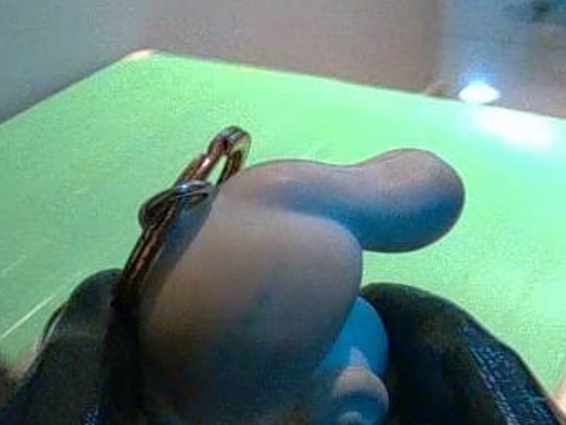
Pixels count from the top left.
direct distance the keys at 263,309–the surface at 326,356 (inches):
0.5
the keys at 263,309 range from camera (inches):
2.9
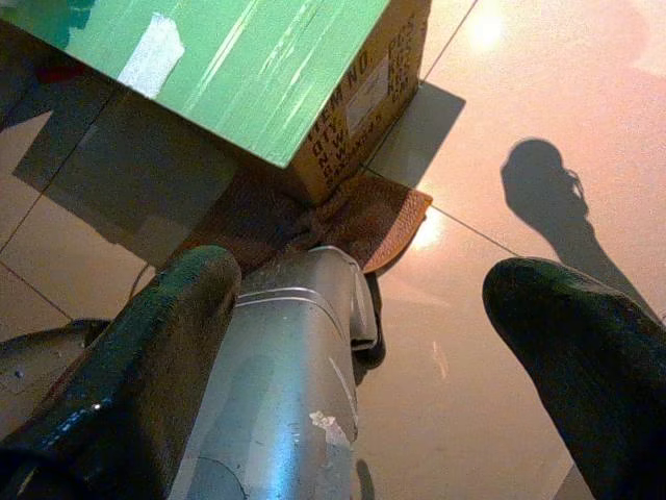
direct distance the cardboard box at 364,94–the surface at 203,236 (inches):
16.1
the surface at 178,464 range from camera (inches):
3.0
